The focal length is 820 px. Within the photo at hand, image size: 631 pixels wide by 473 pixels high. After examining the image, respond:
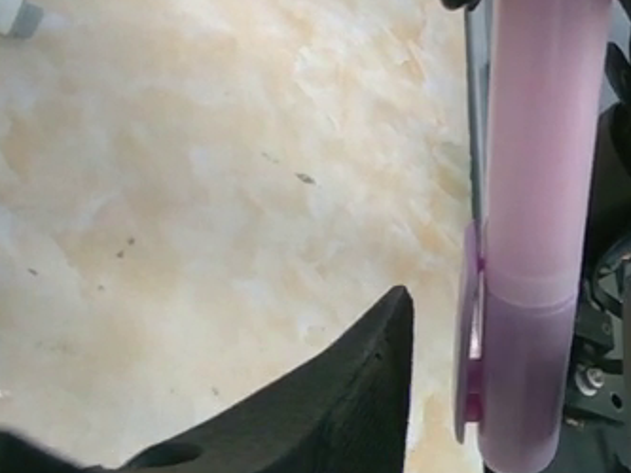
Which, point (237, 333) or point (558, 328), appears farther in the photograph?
point (237, 333)

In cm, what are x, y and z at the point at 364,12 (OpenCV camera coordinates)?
(2.3, -10.6, 38.7)

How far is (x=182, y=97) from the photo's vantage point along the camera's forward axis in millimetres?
300

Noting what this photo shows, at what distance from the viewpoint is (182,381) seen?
25.0 cm

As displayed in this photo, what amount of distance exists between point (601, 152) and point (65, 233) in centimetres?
20.7

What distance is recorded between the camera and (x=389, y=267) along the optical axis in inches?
12.52

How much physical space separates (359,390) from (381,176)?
0.248m

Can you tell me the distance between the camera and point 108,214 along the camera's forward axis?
10.33 inches

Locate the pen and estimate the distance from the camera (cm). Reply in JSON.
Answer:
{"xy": [550, 82], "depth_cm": 9.7}

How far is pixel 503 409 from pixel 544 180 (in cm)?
4.3

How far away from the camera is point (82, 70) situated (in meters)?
0.281

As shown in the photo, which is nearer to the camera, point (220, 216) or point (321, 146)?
point (220, 216)

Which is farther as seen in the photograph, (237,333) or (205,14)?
(205,14)

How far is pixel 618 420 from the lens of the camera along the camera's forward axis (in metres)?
0.339

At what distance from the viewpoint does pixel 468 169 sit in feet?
1.236

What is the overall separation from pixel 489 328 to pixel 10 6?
197 mm

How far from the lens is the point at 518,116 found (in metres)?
0.102

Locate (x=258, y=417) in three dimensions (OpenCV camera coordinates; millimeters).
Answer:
(-5, 19, 93)
